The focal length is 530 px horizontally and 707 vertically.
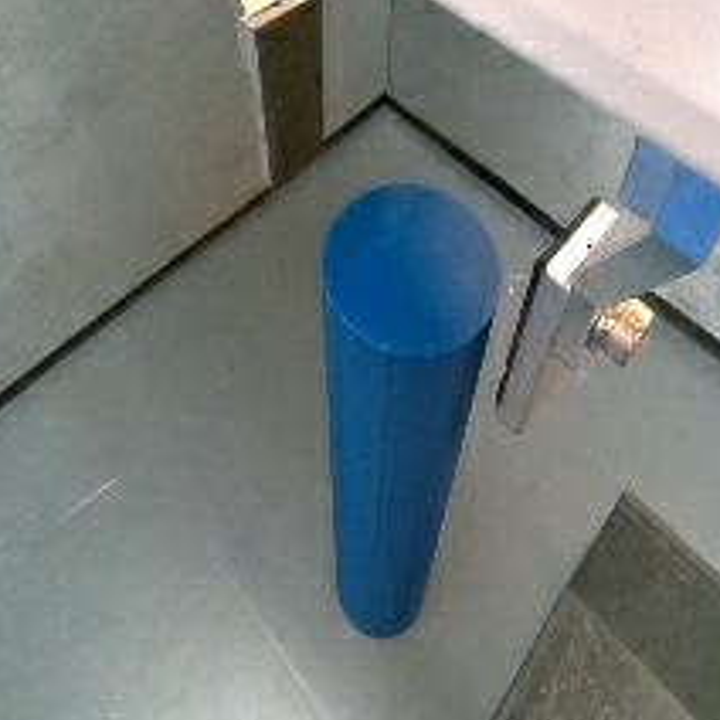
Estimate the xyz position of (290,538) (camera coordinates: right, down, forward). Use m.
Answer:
(-0.032, 0.062, 0.246)

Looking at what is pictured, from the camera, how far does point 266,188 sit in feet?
1.183

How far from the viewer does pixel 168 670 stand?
0.219 metres

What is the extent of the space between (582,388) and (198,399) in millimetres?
206

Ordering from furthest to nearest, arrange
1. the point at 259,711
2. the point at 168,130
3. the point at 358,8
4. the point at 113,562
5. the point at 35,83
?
the point at 358,8
the point at 168,130
the point at 35,83
the point at 113,562
the point at 259,711

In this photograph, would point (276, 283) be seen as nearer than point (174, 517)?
No

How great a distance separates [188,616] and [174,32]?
244mm

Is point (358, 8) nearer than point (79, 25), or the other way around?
point (79, 25)

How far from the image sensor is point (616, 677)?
0.700 ft

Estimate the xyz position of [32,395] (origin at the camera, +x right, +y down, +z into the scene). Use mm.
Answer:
(-174, 14, 281)

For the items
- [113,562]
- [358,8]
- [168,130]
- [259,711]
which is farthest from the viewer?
[358,8]

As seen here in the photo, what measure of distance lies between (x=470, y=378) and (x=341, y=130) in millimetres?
291

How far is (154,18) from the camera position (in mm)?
304

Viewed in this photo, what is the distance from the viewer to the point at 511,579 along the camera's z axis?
0.782 feet

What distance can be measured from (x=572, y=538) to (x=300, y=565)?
127 millimetres

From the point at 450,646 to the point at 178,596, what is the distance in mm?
120

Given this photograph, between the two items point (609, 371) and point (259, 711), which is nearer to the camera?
point (259, 711)

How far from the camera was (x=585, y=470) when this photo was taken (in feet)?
0.869

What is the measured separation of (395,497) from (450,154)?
0.269 meters

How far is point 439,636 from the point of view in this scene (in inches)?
8.92

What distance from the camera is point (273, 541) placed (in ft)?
0.804

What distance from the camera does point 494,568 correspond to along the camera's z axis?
0.789 ft

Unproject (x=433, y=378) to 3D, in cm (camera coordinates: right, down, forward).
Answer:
(1.7, 0.3, 12.5)
